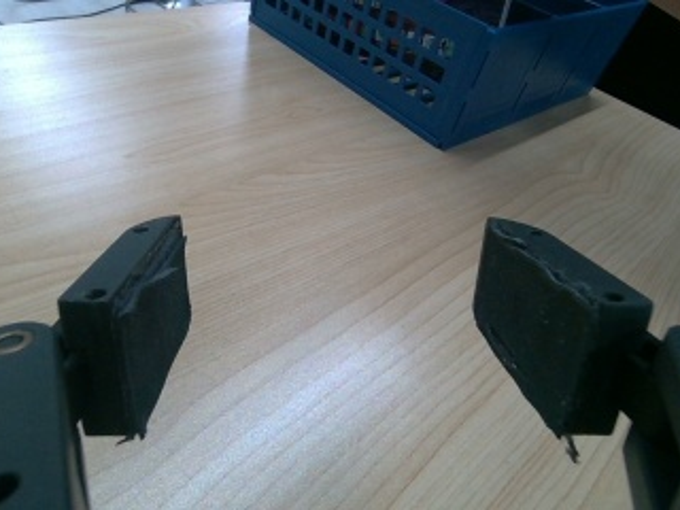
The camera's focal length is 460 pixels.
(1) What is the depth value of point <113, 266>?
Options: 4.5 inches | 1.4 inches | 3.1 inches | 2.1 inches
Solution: 3.1 inches
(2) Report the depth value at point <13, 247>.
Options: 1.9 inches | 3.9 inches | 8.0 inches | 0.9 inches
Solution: 8.0 inches
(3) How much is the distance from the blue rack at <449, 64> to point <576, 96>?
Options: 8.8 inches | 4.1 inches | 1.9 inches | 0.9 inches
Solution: 8.8 inches
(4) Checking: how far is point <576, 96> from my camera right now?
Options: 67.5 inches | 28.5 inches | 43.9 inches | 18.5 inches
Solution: 18.5 inches
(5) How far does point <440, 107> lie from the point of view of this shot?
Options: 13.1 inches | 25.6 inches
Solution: 13.1 inches
